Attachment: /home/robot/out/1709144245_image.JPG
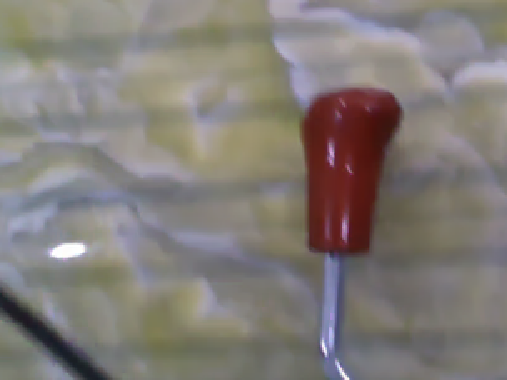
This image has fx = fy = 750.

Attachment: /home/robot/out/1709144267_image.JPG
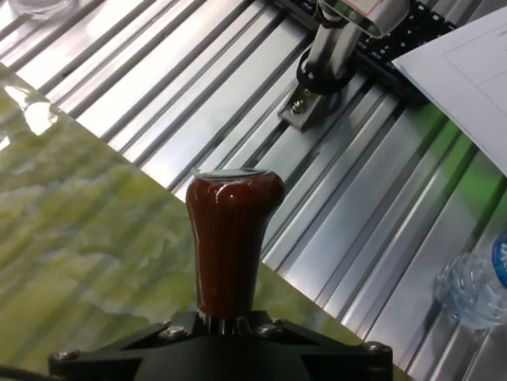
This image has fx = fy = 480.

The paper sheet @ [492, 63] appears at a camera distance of 0.467 m.
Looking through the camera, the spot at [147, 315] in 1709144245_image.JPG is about 0.401 m away.
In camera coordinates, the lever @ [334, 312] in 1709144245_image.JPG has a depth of 0.365 m.
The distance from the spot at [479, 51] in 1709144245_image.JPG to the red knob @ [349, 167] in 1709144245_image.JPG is 0.100 m.
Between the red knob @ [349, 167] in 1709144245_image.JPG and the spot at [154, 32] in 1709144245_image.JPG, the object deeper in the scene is the spot at [154, 32] in 1709144245_image.JPG.
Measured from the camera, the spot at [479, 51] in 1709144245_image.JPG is 0.366 m away.
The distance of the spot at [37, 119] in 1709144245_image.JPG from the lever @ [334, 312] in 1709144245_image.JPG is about 0.189 m.
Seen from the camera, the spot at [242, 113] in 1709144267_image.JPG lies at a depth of 0.465 m.
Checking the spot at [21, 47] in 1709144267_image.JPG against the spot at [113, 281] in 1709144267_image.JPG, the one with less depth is the spot at [113, 281] in 1709144267_image.JPG.
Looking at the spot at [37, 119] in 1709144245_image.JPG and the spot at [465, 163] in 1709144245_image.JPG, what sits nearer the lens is the spot at [465, 163] in 1709144245_image.JPG.
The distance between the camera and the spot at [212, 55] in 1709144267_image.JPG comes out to 0.490 m.
